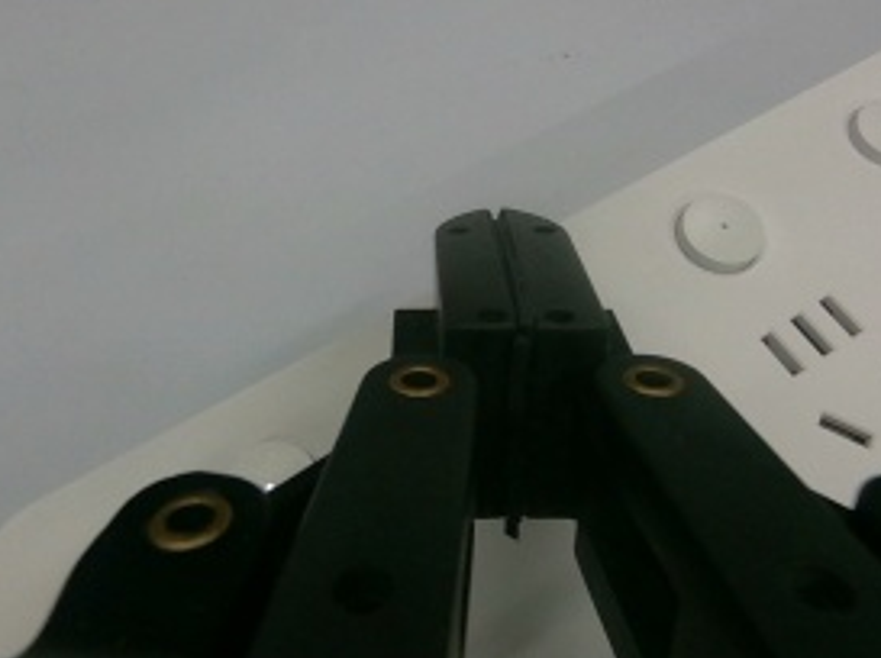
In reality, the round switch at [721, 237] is 0.015 metres wide.
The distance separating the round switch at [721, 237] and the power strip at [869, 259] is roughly 0.026 metres.
